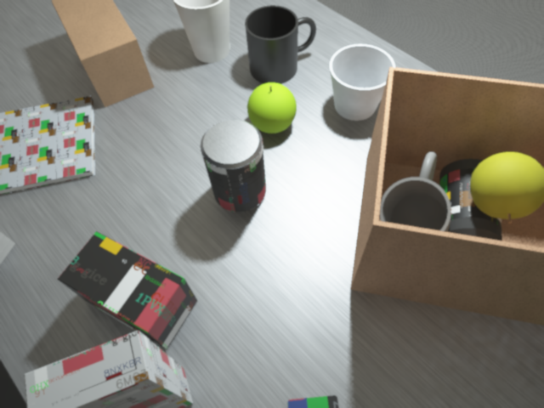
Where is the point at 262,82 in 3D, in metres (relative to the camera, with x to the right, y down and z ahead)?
(-0.016, -0.198, 0.705)

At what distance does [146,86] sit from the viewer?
70.1 centimetres

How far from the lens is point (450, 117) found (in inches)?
20.27

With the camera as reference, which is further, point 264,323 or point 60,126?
point 60,126

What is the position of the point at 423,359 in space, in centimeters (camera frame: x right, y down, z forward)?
(16.9, 17.3, 48.0)

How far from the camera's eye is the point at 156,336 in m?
0.454

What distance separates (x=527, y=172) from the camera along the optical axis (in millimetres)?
431

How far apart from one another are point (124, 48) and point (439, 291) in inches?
21.15

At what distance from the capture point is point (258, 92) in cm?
60.9

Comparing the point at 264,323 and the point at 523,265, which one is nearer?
the point at 523,265

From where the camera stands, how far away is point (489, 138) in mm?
530

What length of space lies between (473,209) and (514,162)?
7.5cm

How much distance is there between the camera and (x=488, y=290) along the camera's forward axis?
0.444m

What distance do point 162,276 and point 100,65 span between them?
1.168 feet

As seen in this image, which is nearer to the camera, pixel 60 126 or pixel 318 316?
pixel 318 316

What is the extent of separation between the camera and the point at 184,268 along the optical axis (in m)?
0.546

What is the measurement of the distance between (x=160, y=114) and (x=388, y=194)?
399mm
